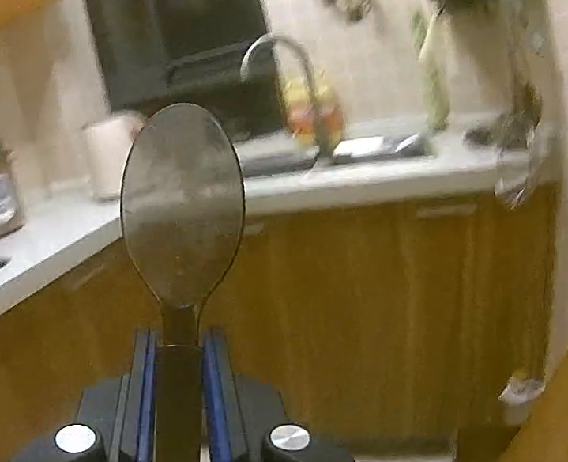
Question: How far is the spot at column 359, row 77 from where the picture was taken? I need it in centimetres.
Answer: 153.4 centimetres.

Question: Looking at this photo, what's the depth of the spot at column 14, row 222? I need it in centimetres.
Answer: 117.4 centimetres.

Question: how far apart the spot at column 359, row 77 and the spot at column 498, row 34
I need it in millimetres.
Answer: 501 millimetres.

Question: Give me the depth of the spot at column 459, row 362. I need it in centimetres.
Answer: 114.9 centimetres.

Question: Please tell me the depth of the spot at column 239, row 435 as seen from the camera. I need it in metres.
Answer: 0.084 metres.

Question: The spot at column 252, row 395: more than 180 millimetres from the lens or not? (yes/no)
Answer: No.

